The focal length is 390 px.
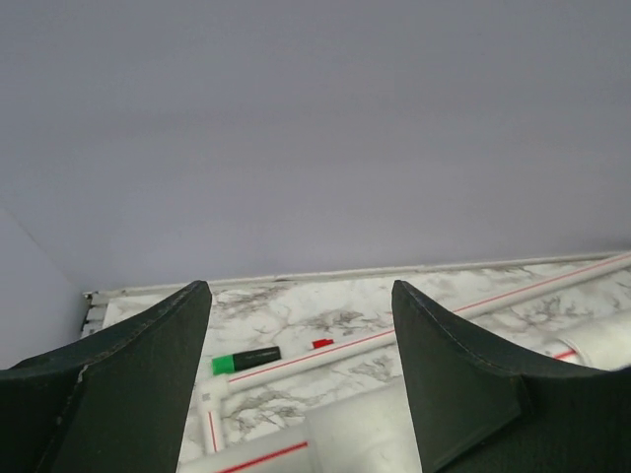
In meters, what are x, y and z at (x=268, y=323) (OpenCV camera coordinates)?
(-0.084, 0.137, 0.646)

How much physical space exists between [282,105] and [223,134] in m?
0.081

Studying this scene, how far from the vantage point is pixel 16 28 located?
1.173ft

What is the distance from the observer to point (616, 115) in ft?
1.642

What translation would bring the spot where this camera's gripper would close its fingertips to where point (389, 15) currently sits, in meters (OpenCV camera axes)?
(0.077, -0.241, 0.227)

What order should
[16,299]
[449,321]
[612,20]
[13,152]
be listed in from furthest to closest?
[16,299]
[13,152]
[612,20]
[449,321]

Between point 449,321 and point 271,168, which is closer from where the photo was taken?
point 449,321

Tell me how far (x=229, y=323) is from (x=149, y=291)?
0.541 feet

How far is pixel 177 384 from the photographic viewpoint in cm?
11.4

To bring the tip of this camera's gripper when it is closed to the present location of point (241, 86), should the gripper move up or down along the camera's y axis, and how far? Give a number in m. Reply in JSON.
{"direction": "up", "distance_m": 0.188}

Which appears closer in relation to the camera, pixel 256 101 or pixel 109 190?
pixel 256 101

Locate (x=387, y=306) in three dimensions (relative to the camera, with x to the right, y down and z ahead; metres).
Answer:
(0.120, 0.113, 0.668)

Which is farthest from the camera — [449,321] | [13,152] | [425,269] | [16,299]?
[425,269]

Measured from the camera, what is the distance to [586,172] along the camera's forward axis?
57.9cm

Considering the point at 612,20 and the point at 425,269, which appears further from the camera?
the point at 425,269

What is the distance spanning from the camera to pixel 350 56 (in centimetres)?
40.5

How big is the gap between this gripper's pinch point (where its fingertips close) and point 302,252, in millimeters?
517

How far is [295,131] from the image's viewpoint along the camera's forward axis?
1.550 feet

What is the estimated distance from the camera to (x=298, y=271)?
0.710 metres

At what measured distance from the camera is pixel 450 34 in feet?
1.299

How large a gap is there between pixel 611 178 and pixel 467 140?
0.913ft

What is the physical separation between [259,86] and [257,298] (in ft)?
1.222

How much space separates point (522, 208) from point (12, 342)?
0.778 metres

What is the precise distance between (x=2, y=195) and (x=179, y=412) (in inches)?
21.66

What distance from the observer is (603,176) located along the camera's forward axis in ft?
1.940

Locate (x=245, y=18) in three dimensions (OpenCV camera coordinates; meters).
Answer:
(-0.070, -0.214, 0.367)

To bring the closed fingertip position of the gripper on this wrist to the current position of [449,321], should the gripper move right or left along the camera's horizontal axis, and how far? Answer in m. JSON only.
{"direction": "right", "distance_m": 0.040}
